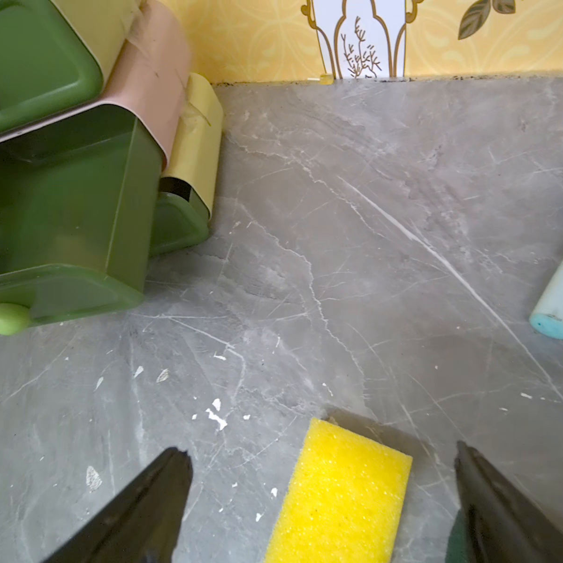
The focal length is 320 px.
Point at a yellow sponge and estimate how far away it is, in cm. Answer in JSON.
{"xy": [338, 519], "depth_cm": 19.1}
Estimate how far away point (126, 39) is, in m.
0.288
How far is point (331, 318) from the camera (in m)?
0.280
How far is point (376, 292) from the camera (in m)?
0.281
